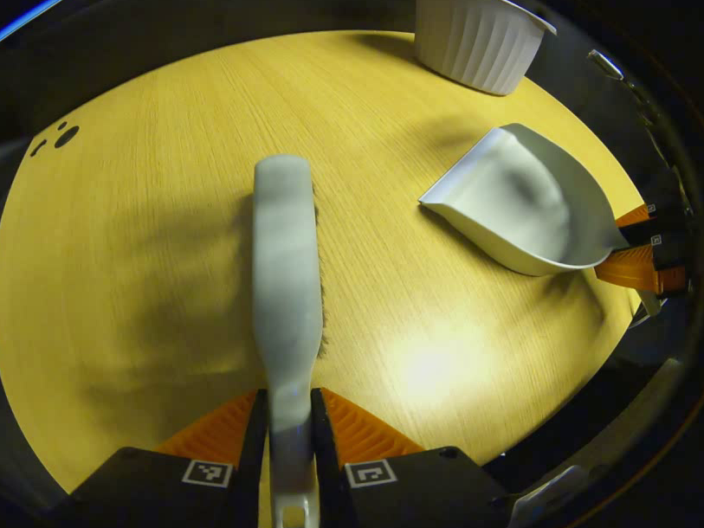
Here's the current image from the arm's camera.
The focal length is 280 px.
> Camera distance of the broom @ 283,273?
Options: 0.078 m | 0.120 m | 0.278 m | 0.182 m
0.120 m
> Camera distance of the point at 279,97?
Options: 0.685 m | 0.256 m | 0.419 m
0.256 m
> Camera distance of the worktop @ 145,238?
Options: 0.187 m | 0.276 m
0.187 m
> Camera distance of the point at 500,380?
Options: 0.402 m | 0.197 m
0.197 m
